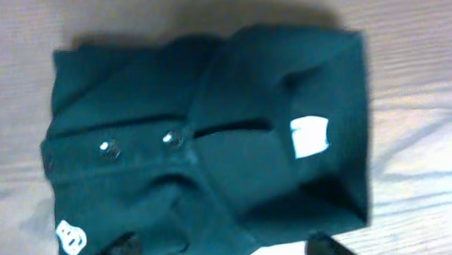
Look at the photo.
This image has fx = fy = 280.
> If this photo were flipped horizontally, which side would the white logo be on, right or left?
right
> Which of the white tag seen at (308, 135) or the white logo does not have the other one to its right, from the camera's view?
the white tag
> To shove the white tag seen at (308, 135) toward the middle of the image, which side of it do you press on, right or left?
right
